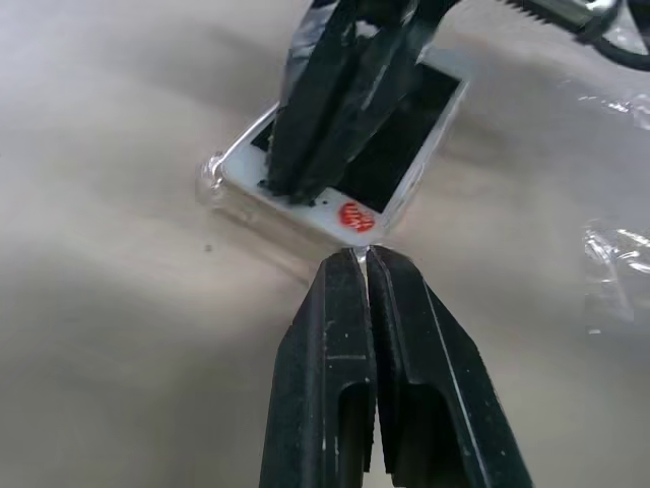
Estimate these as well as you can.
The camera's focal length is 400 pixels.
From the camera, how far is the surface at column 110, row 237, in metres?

Around 0.106m

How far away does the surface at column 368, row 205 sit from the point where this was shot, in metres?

Around 0.123m

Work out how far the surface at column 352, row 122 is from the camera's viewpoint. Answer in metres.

Around 0.105m

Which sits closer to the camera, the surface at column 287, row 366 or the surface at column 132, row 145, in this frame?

The surface at column 287, row 366

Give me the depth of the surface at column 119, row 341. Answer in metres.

Around 0.091m

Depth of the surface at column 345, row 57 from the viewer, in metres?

Around 0.106m

